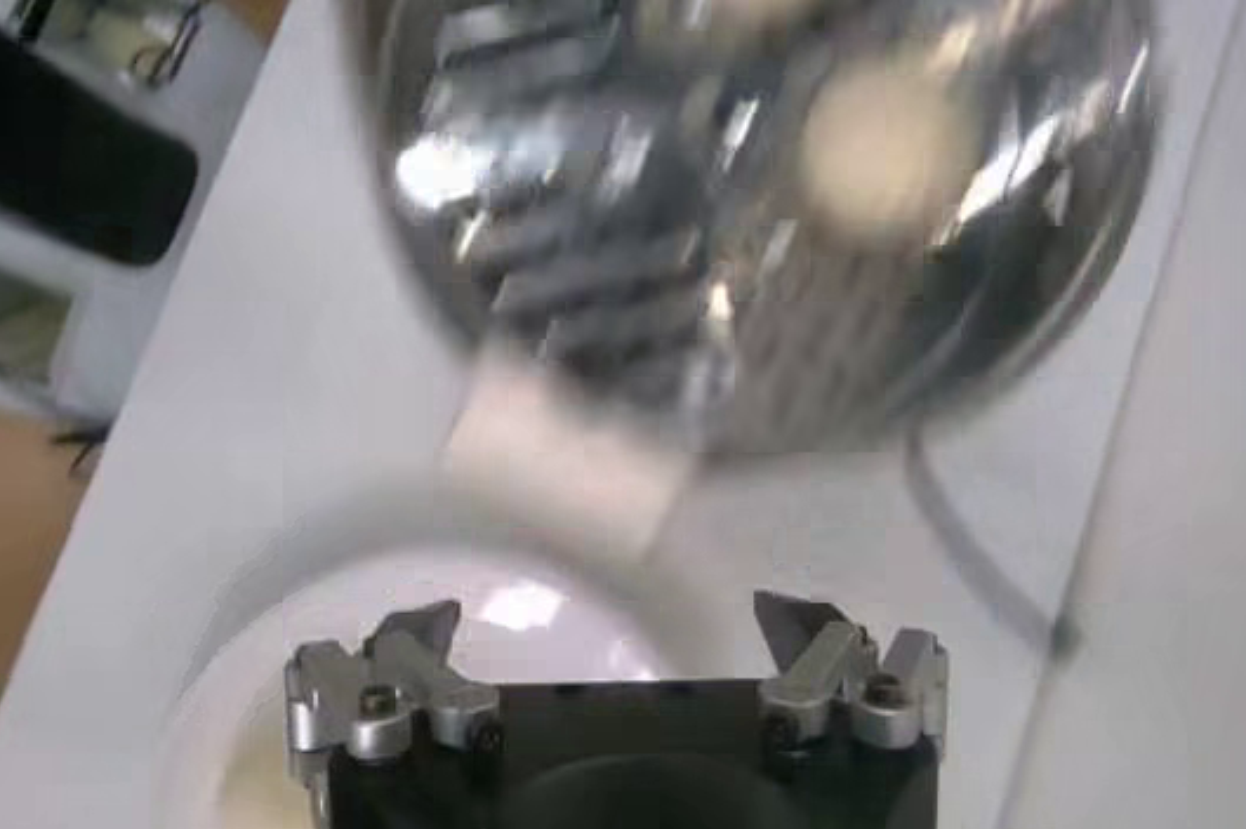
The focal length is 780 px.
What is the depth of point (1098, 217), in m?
0.269
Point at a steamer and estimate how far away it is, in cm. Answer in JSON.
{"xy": [776, 215], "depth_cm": 32.7}
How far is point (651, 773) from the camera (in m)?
0.128
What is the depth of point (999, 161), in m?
0.299
